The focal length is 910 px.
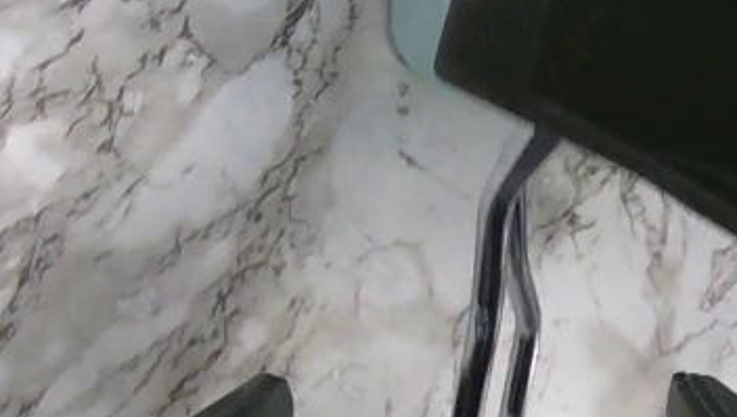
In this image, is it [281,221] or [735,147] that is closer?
[735,147]

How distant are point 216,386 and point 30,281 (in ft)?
0.18

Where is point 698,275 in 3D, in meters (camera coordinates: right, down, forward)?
(0.138, 0.028, 0.363)

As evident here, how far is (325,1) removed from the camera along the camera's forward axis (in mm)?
301

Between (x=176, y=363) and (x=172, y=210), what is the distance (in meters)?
0.04

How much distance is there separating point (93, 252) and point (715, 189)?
0.621 ft

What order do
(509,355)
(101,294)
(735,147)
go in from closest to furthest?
1. (735,147)
2. (101,294)
3. (509,355)

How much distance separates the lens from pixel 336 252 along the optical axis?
28.5 cm

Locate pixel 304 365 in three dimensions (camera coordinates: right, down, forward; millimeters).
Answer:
(-18, 47, 274)

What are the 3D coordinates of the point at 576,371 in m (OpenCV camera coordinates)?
(0.076, 0.060, 0.322)

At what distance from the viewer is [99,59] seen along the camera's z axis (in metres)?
0.26

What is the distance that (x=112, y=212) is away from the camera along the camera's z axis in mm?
257

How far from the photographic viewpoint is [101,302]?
25.0 centimetres

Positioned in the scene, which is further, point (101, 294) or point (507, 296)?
point (507, 296)

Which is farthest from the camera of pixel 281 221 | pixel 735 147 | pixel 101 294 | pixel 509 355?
pixel 509 355

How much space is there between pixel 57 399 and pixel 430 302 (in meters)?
0.11

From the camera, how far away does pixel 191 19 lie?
278 mm

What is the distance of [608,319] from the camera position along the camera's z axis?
0.33 meters

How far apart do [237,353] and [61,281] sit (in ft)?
0.16

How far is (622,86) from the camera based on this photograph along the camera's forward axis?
102mm

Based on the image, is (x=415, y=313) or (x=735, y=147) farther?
(x=415, y=313)

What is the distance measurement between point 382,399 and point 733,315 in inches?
6.91

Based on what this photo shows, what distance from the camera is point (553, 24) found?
0.10 metres
